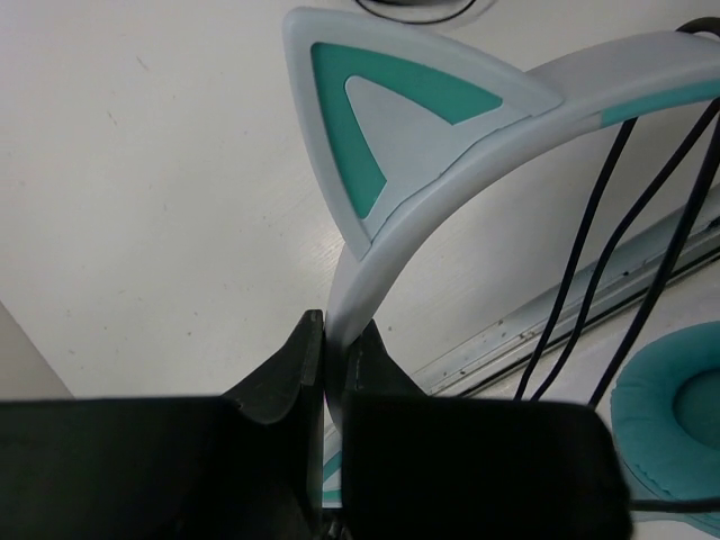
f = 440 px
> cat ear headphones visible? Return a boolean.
True
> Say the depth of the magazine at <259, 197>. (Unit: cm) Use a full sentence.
The camera can't see the magazine from here.
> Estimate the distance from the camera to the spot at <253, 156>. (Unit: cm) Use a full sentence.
The spot at <253, 156> sits 39.3 centimetres from the camera.
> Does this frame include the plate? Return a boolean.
False
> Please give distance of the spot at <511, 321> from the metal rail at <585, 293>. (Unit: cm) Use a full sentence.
Measured point to point, the spot at <511, 321> and the metal rail at <585, 293> are 5.9 centimetres apart.
